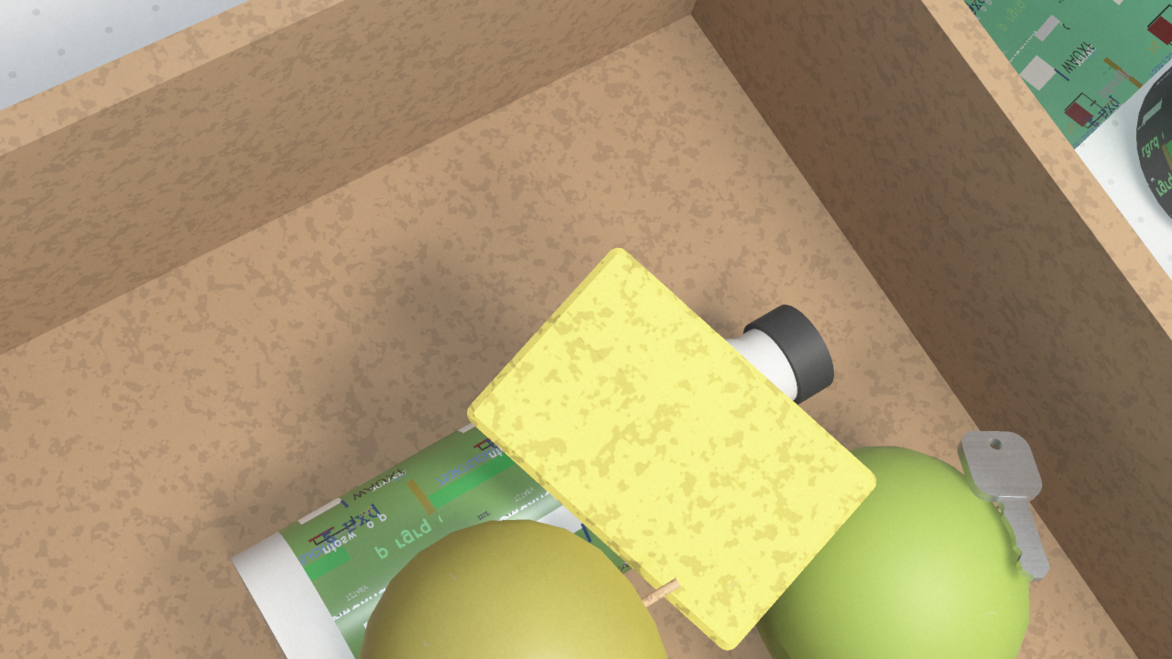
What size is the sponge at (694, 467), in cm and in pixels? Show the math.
Real size ~ 9.3 cm
Edge pixels: (540, 328), (804, 567)
Size in pixels = sqrt((804 - 540)**2 + (567 - 328)**2) = 356 px
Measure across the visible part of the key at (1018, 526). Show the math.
Real size ~ 4.7 cm
Edge pixels: (987, 431), (1037, 581)
Size in pixels = sqrt((1037 - 987)**2 + (581 - 431)**2) = 158 px
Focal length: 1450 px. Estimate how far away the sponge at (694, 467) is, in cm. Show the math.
Distance = focal length * real size / size in pixels = 1450 * 9.3 / 356 = 37.9 cm
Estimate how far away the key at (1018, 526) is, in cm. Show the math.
Distance = focal length * real size / size in pixels = 1450 * 4.7 / 158 = 43.1 cm
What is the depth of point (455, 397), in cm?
47.3
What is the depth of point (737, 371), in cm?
38.1
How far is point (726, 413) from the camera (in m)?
0.38
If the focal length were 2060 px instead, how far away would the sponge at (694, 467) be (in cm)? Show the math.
Distance = focal length * real size / size in pixels = 2060 * 9.3 / 356 = 53.8 cm
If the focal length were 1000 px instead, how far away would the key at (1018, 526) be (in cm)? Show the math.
Distance = focal length * real size / size in pixels = 1000 * 4.7 / 158 = 29.7 cm
